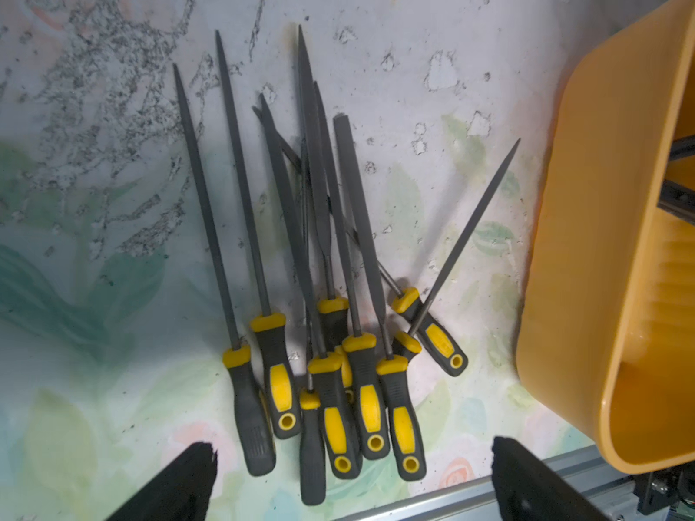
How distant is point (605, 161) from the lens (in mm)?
147

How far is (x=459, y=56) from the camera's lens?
0.161 meters

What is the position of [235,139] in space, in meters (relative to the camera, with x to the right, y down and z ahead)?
(-0.050, -0.050, 0.133)

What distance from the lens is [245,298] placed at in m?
0.145

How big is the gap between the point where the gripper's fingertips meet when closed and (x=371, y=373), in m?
0.051

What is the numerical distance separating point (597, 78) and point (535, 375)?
0.161 m

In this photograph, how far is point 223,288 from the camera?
0.137 m

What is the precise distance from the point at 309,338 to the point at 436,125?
0.418 ft

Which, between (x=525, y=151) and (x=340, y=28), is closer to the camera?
(x=340, y=28)

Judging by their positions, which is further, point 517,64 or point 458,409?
point 458,409

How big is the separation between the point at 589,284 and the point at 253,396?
0.580ft

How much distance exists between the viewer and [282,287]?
150 millimetres

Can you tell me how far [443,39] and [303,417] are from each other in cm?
19.9

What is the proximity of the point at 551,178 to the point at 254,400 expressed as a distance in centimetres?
20.7

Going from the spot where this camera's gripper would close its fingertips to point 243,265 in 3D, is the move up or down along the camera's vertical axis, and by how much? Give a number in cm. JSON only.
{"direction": "up", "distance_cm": 5.1}

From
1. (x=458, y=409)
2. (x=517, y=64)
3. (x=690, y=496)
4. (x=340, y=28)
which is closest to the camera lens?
(x=340, y=28)

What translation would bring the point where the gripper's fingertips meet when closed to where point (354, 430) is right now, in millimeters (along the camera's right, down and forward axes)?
(1, 26, 51)

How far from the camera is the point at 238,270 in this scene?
14.3 cm

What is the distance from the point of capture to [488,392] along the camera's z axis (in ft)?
0.653

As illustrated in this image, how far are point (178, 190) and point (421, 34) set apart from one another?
13.9cm

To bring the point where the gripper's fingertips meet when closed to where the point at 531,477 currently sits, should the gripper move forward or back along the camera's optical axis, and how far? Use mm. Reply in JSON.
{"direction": "back", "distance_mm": 24}

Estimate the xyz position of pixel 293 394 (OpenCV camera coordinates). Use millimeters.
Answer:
(-27, 63, 144)

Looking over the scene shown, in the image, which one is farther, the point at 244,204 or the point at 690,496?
the point at 690,496

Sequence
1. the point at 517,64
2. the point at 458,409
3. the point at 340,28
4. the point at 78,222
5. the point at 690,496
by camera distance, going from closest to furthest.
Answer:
the point at 78,222
the point at 340,28
the point at 517,64
the point at 458,409
the point at 690,496

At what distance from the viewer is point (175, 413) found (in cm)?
14.1

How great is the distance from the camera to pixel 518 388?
20.7cm

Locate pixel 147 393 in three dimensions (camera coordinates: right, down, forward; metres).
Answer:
(-0.094, 0.058, 0.137)
